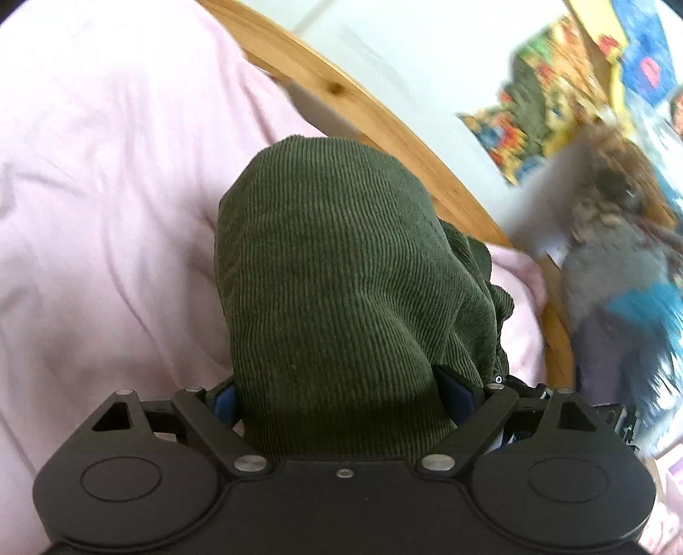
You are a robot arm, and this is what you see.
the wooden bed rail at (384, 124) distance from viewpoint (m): 0.446
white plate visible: NO
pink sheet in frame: YES
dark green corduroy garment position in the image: (342, 273)
